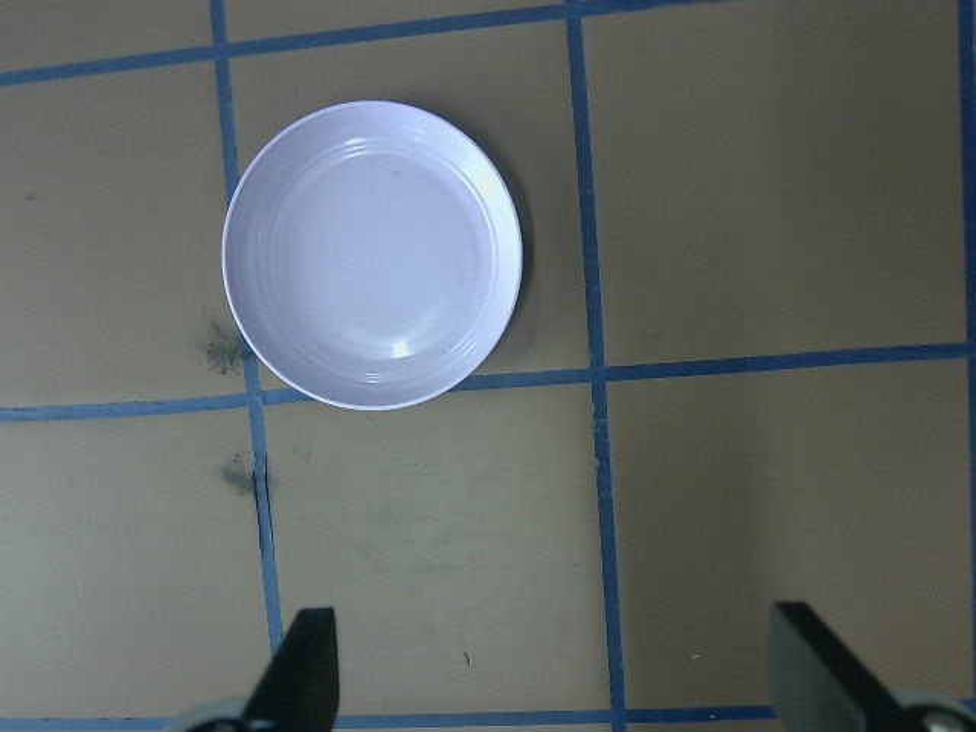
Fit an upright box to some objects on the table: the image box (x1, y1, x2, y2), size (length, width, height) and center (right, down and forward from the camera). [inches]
white plate: [223, 101, 522, 410], [7.6, 7.5, 0.9], [-3.0, -2.8, 18.6] in

